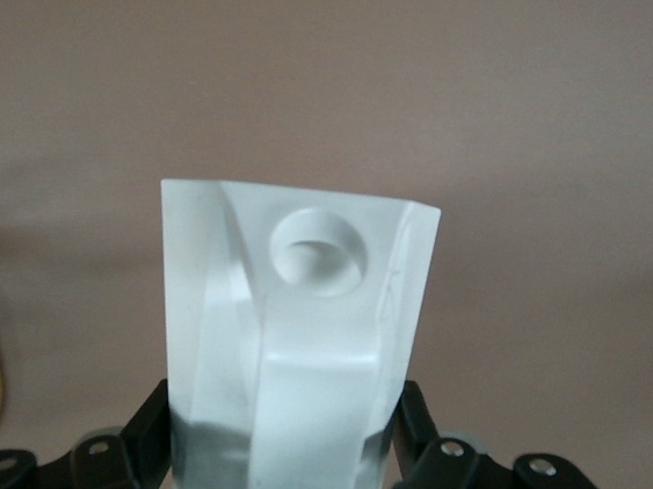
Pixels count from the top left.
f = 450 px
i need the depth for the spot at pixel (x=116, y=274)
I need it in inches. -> 14.7 inches
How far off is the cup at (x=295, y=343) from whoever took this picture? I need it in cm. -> 9.8 centimetres
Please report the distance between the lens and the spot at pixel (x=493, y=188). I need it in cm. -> 44.5 centimetres
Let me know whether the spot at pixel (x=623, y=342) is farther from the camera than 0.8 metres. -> no
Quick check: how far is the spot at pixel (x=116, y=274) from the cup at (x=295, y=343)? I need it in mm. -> 325 millimetres
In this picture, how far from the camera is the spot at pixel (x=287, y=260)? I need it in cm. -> 10.8 centimetres
